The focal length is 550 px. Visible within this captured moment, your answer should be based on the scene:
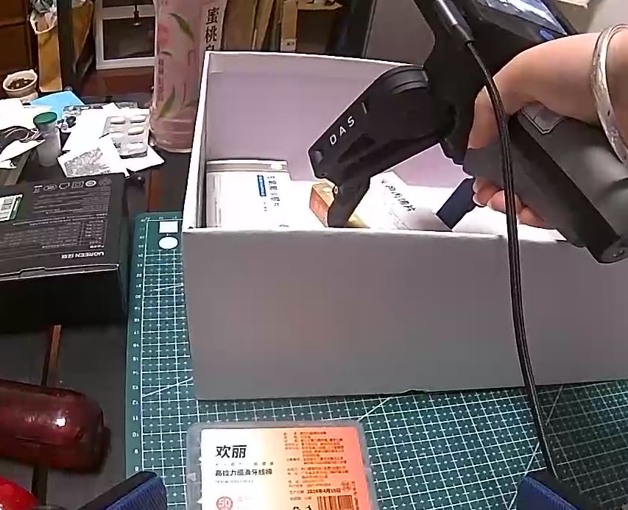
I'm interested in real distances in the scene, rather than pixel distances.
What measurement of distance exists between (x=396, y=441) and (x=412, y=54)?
5.458ft

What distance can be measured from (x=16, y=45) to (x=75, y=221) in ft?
5.446

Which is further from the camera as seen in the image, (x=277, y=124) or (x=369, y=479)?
(x=277, y=124)

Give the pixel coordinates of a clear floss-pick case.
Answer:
(283,486)

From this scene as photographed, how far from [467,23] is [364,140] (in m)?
0.084

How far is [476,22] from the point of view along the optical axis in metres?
0.234

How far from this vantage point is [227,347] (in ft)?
0.828

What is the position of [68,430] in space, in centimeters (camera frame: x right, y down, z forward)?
(-11.7, 7.8, 23.0)

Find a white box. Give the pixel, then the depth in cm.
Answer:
(405, 305), 24.9 cm

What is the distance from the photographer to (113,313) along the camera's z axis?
306 mm

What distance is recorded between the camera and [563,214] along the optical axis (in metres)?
0.225

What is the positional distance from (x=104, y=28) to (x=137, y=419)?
1.914 m

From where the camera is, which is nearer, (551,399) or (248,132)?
(551,399)

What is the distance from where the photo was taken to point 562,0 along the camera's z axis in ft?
4.361

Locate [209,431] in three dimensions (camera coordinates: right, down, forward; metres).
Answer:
(-0.047, 0.077, 0.232)

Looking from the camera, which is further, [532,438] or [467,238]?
[532,438]

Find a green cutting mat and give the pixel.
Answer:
(420, 446)

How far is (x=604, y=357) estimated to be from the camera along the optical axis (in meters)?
0.300

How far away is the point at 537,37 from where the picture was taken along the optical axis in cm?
23.9

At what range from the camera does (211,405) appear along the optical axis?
27.6 centimetres
